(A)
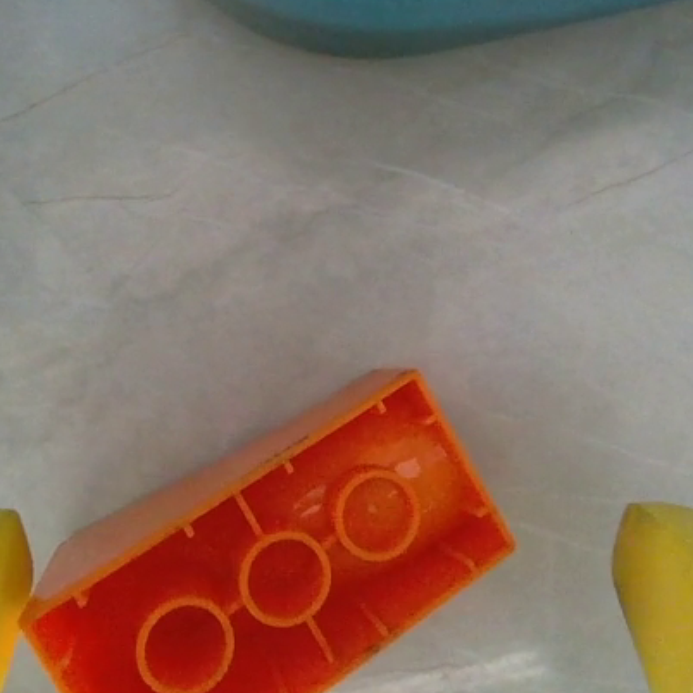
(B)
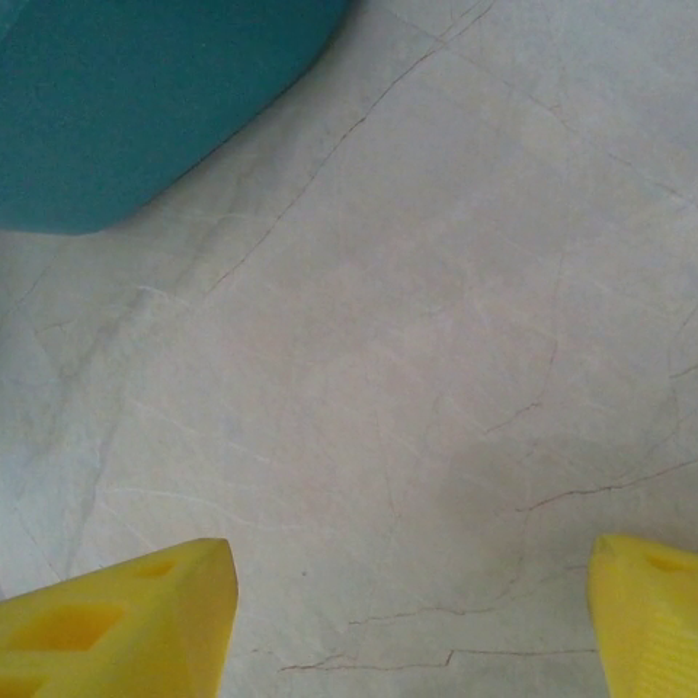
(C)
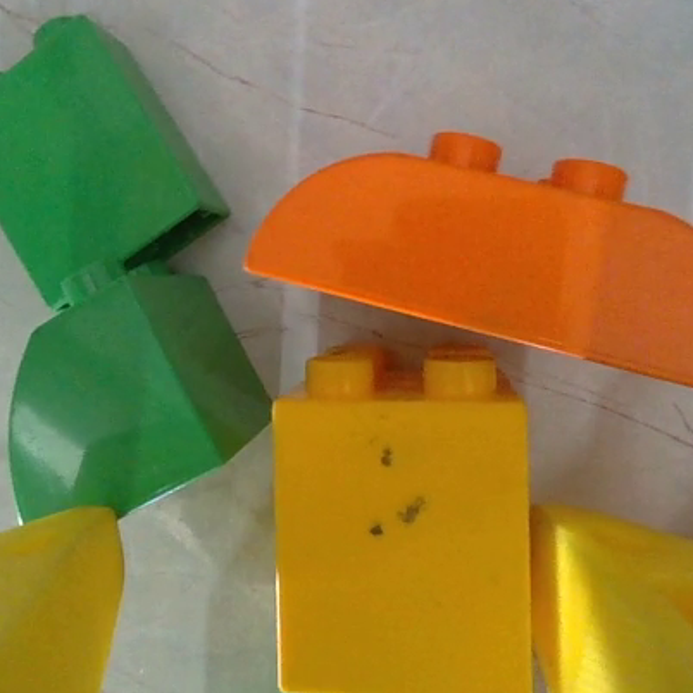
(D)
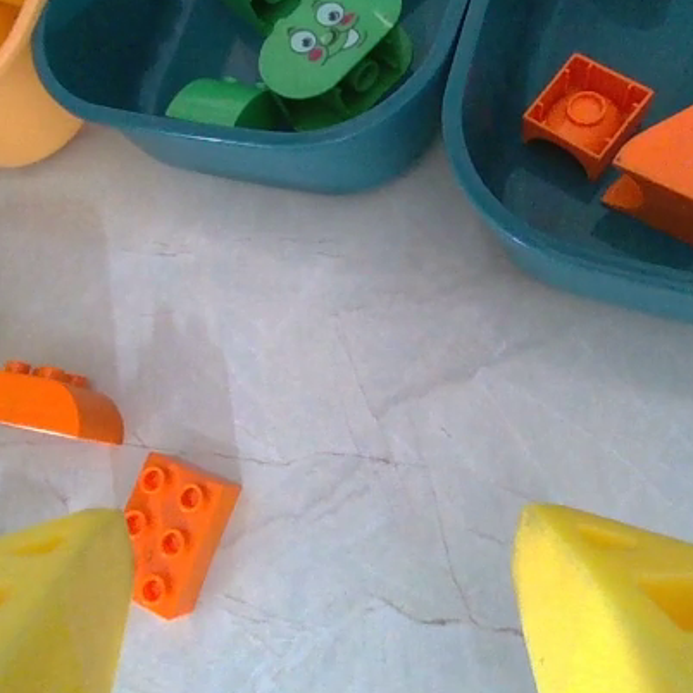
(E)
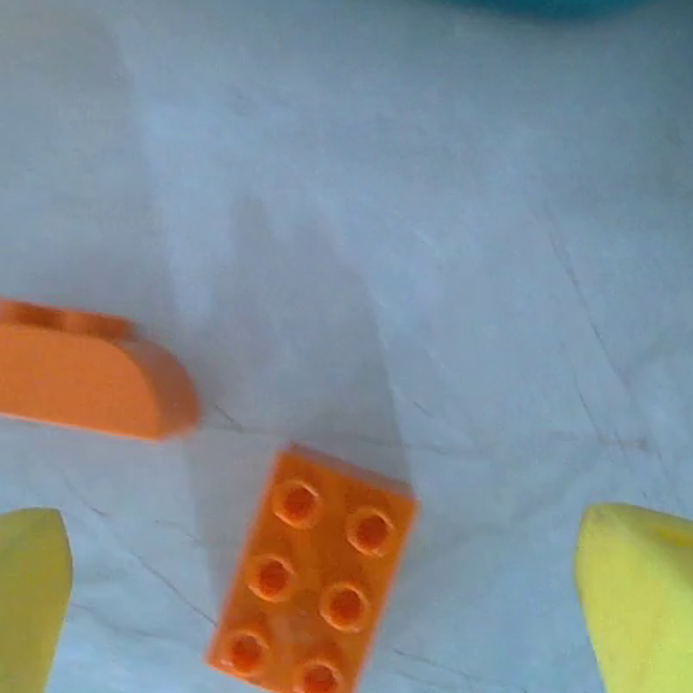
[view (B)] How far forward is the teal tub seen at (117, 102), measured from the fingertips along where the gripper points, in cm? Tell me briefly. 4.9 cm from the fingertips.
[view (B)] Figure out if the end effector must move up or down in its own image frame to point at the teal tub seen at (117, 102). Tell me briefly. Nudge it up.
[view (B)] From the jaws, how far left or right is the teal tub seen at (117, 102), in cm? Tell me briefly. It's 5.6 cm to the left.
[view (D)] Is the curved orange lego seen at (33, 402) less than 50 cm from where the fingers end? yes
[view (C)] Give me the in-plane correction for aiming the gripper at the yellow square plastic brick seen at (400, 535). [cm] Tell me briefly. About 1.0 cm to the right and 0.8 cm up.
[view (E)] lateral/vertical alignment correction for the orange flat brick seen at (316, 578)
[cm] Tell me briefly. Just 0.0 cm to the left and 4.4 cm down.
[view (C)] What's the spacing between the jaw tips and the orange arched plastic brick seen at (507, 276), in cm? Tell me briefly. 4.4 cm, roughly.
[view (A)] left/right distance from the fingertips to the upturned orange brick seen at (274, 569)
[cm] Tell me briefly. Best guess: 0.7 cm to the left.
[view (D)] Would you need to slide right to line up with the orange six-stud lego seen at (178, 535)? no
